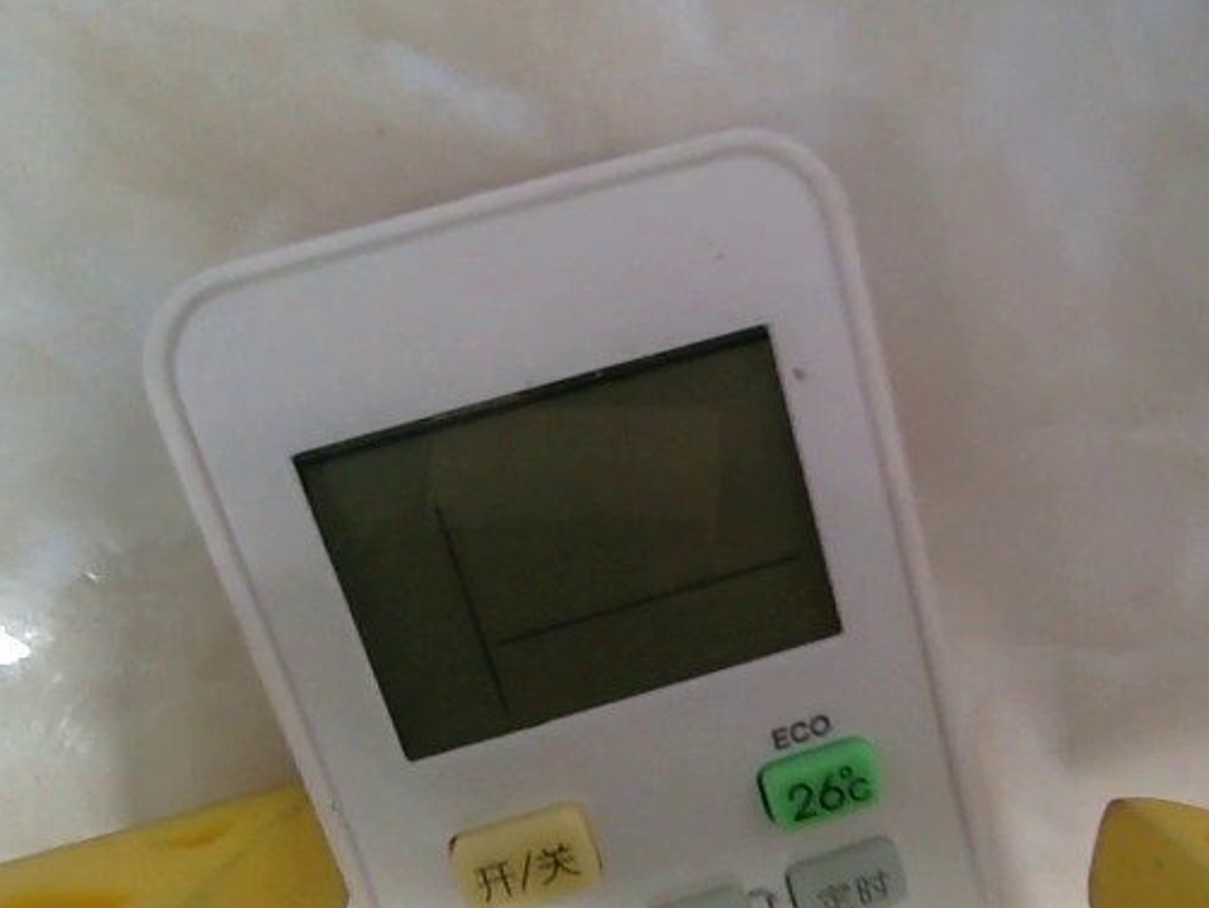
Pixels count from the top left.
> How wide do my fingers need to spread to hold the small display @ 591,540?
2.7 cm
